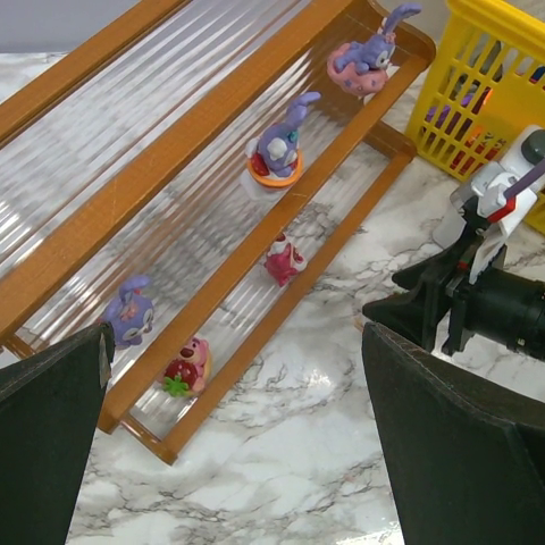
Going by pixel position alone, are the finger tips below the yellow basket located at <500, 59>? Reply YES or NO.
YES
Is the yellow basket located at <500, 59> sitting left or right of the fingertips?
right
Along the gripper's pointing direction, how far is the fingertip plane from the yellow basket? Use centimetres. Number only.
36
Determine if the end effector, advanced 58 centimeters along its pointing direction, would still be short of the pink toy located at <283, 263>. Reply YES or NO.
NO
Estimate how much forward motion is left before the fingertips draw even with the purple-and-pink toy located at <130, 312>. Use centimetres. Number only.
9
